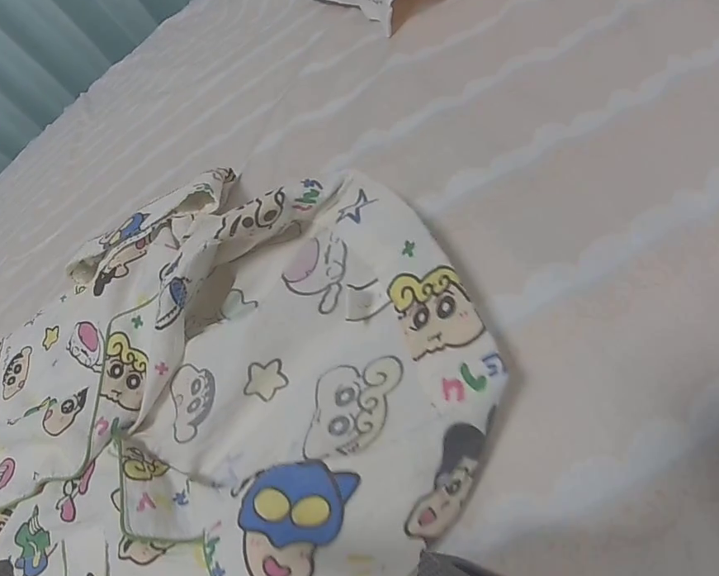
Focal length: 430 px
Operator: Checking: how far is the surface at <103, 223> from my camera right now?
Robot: 40cm
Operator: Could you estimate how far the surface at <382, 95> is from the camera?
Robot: 32cm
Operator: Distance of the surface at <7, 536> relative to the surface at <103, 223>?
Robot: 33cm
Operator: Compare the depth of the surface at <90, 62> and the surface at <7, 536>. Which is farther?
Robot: The surface at <90, 62>
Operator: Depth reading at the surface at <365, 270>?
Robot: 21cm
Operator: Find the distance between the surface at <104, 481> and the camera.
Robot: 18cm
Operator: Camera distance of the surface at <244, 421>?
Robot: 19cm
